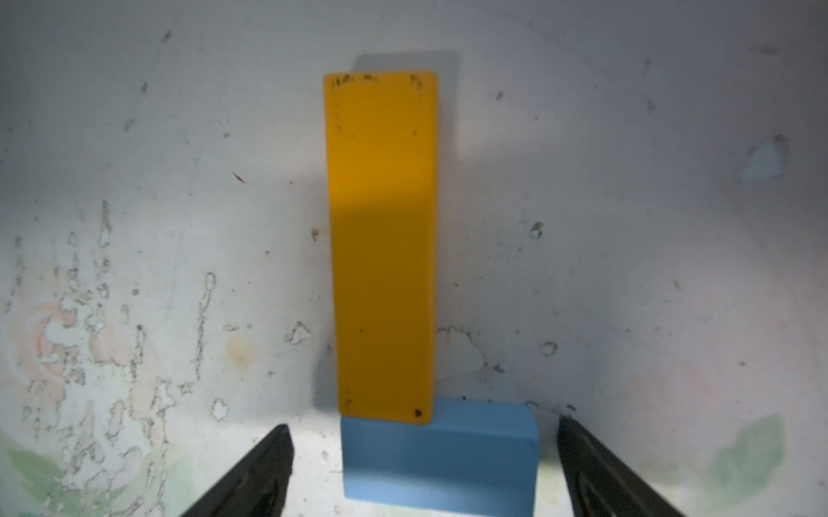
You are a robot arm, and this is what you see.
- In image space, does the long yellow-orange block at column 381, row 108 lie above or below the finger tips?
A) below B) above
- B) above
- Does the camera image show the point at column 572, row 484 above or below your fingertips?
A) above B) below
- B) below
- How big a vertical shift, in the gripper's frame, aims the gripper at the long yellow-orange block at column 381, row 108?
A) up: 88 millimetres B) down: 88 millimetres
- A) up: 88 millimetres
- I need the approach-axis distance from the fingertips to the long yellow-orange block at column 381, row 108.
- 17 millimetres
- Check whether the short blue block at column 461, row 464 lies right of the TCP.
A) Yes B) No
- A) Yes
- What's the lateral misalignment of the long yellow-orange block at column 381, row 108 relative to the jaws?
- left: 9 millimetres
